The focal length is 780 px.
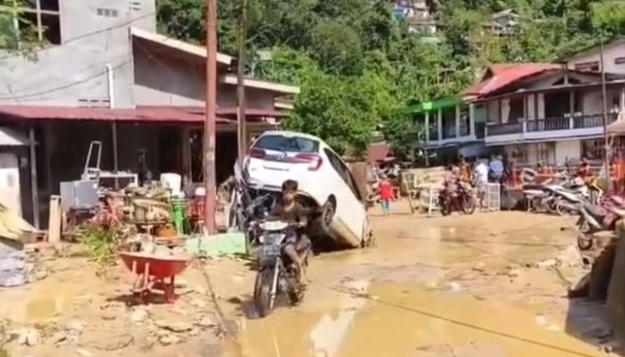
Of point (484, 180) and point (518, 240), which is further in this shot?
point (484, 180)

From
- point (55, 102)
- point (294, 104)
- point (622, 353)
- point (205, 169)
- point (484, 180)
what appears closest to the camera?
point (622, 353)

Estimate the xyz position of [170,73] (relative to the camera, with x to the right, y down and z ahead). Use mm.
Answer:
(-3680, -2711, 20141)

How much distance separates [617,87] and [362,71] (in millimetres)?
22228

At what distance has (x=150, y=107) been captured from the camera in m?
19.5

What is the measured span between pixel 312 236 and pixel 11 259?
217 inches

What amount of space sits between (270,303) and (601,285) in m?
3.82

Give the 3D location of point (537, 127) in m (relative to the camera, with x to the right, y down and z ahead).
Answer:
(11.14, -2.55, 38.66)

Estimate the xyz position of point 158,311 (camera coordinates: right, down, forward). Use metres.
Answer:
(-1.76, 1.53, 8.91)

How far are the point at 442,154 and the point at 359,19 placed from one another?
614 inches

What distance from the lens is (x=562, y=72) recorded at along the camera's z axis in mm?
38125

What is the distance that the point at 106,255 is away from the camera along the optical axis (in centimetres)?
1259

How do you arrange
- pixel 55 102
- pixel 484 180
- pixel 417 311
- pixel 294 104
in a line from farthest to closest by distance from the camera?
pixel 294 104
pixel 484 180
pixel 55 102
pixel 417 311

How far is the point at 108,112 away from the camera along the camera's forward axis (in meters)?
17.6

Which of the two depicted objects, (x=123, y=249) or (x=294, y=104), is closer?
(x=123, y=249)

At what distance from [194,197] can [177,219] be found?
51.0 inches

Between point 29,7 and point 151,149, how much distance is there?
4.30 metres

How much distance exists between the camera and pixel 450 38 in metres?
64.3

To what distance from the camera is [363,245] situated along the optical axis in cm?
1573

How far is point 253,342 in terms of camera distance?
7871 mm

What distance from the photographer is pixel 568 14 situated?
59.2 meters

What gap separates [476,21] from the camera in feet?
222

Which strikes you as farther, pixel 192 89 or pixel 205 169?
pixel 192 89
